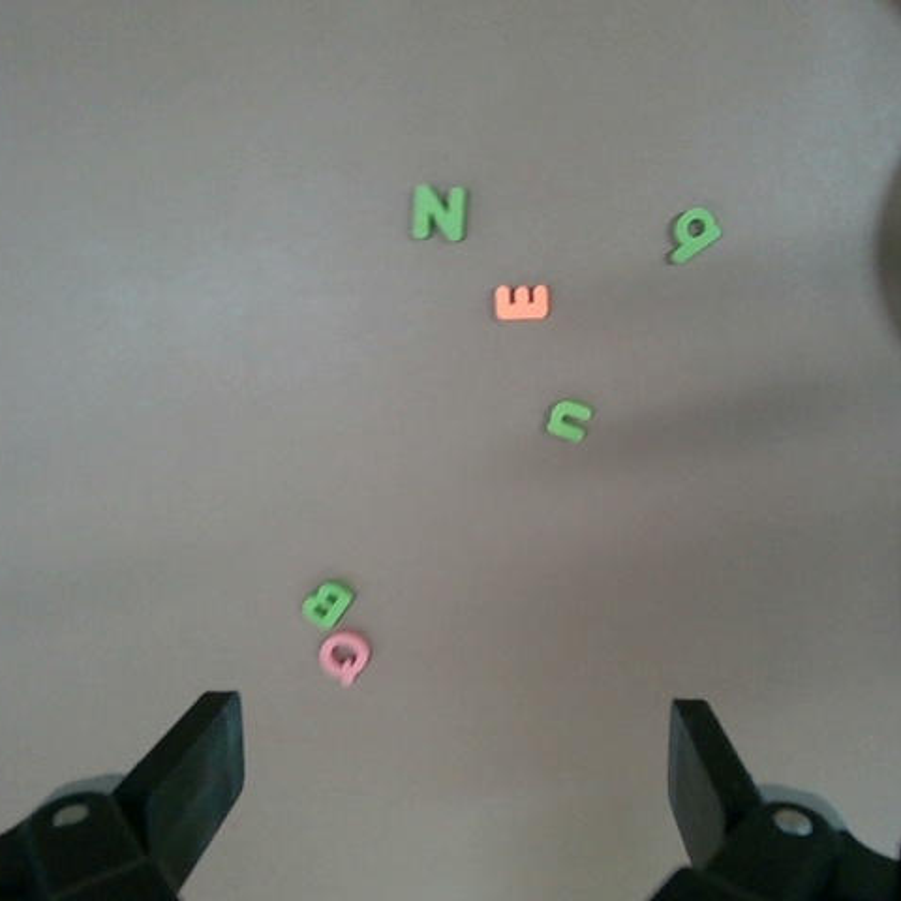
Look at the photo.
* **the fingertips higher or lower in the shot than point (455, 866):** higher
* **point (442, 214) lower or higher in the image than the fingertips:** higher
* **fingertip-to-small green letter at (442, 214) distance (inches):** 13.7
